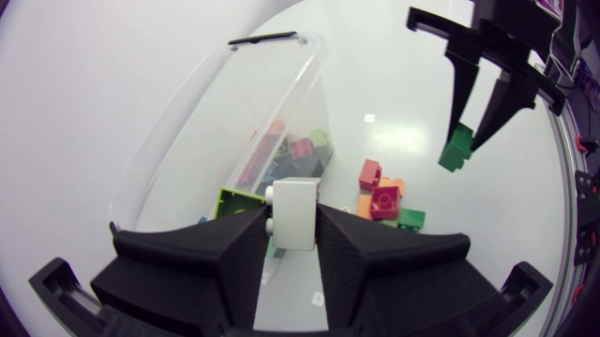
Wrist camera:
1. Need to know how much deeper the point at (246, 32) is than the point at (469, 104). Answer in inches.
16.3 inches
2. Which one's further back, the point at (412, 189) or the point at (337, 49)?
The point at (337, 49)
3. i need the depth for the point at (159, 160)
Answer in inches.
8.9 inches
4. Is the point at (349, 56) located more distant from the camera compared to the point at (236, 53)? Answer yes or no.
Yes
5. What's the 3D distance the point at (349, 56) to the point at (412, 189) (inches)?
12.5 inches
